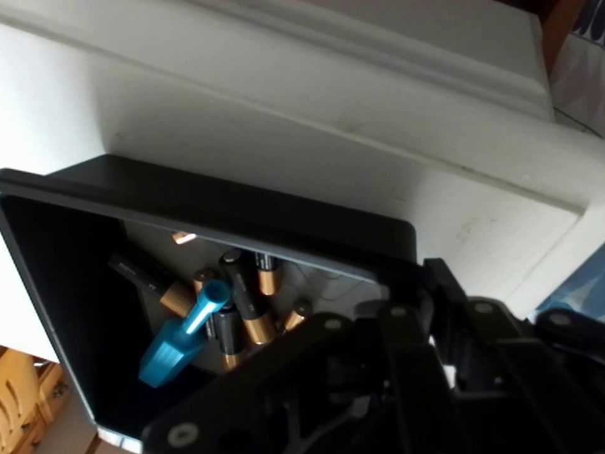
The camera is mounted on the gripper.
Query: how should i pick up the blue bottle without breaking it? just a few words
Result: grip it gently around the sides
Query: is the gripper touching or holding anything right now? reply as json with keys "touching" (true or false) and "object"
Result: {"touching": true, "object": "black box"}
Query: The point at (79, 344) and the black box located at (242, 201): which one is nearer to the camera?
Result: the black box located at (242, 201)
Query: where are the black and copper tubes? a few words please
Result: inside the black box
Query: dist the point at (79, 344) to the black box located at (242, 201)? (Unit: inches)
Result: 5.1 in
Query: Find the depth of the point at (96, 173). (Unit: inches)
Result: 7.7 in
